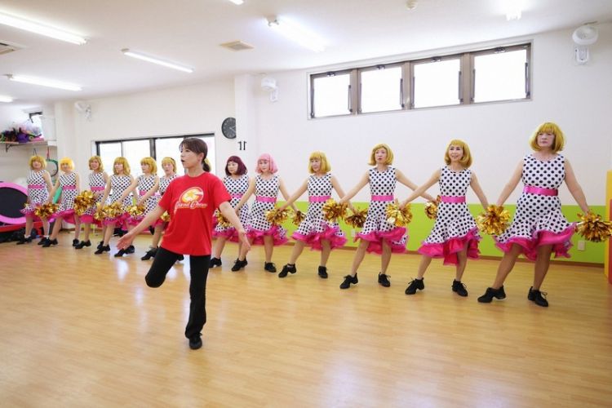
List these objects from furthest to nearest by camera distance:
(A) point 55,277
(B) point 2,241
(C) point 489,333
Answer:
(B) point 2,241, (A) point 55,277, (C) point 489,333

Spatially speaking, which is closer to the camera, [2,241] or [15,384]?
[15,384]

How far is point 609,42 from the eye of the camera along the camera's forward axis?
567 cm

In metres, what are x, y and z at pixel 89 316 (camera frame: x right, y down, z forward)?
(-2.11, 1.09, 4.02)

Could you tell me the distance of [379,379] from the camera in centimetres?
267

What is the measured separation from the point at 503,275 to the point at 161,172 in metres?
9.27

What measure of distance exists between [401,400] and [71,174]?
795 cm

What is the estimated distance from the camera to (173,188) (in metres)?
3.17

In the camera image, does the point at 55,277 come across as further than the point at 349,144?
No

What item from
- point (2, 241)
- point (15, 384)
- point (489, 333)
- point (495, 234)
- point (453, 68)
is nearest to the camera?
point (15, 384)

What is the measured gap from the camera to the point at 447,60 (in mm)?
6918

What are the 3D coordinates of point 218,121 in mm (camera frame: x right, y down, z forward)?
(-1950, -1841, 9180)

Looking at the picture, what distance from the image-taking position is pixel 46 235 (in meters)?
8.74

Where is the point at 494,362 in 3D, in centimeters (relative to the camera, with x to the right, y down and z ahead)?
(131, 111, 288)

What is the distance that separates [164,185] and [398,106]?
4237mm

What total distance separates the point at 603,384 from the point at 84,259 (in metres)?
7.10

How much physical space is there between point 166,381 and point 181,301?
183cm

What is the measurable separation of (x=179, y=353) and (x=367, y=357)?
4.60 ft

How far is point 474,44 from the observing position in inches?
259

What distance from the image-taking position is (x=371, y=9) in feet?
16.8

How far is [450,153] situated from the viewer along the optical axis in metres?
4.47

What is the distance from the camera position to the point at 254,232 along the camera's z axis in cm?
583

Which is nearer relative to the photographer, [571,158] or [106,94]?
[571,158]
